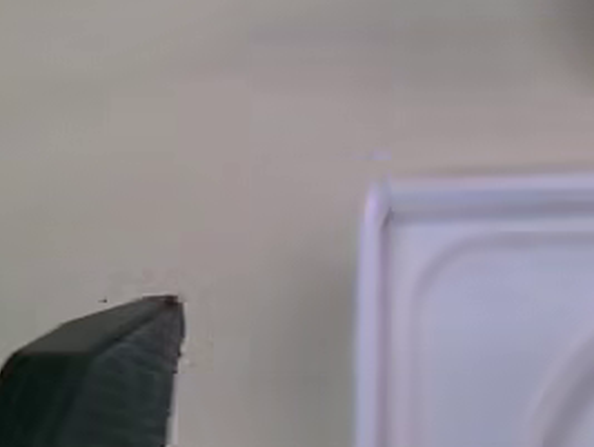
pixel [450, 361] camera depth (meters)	0.145
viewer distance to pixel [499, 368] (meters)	0.143
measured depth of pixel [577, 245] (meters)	0.155
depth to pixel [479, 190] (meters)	0.163
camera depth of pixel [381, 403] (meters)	0.142
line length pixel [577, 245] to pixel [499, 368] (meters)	0.029
